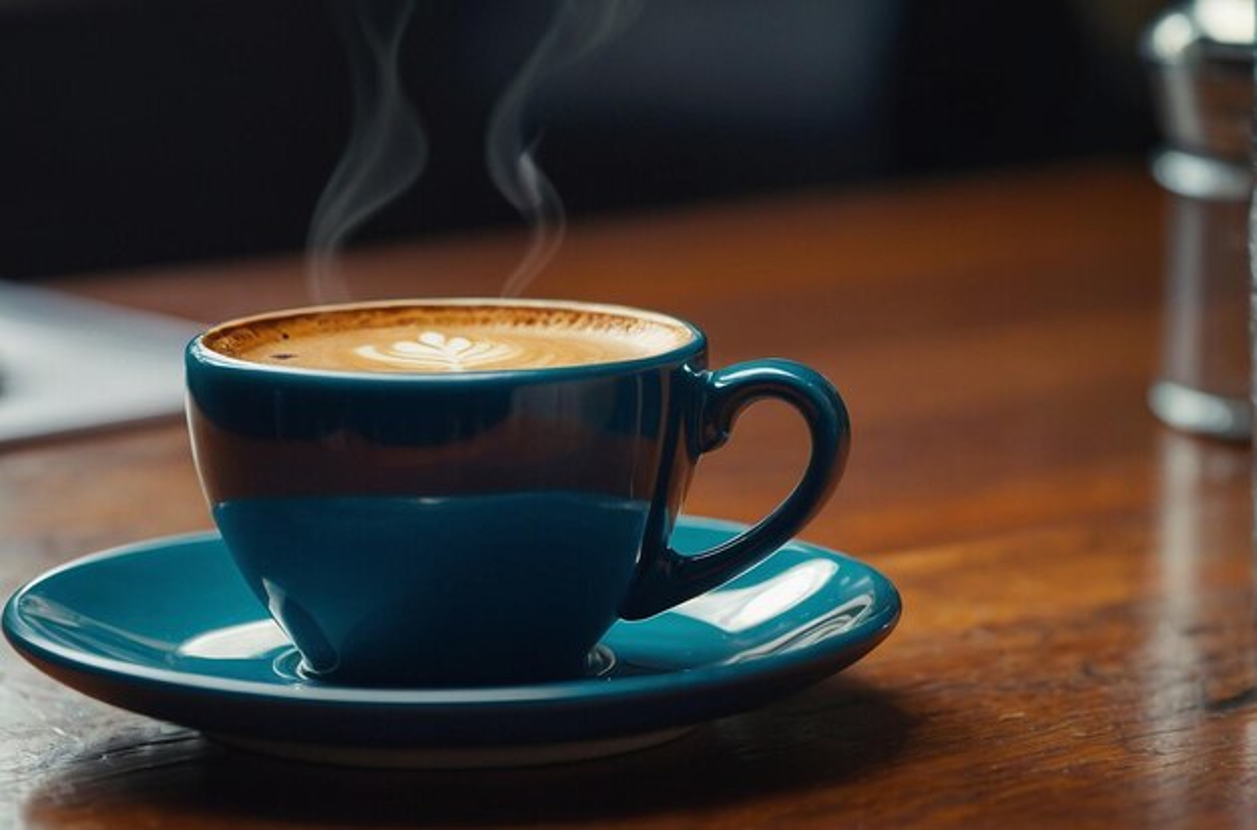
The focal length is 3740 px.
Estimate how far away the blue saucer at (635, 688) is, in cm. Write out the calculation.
Edge pixels: (0, 615), (895, 626)
Physical size ~ 15.9 cm
Size in pixels = sqrt((895 - 0)**2 + (626 - 615)**2) = 895 px
Depth = focal length * physical size / size in pixels = 3740 * 15.9 / 895 = 66.4 cm
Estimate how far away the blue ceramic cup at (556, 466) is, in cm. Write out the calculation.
Edge pixels: (194, 458), (848, 458)
Physical size ~ 11.4 cm
Size in pixels = 848 - 194 = 654 px
Depth = focal length * physical size / size in pixels = 3740 * 11.4 / 654 = 65.2 cm
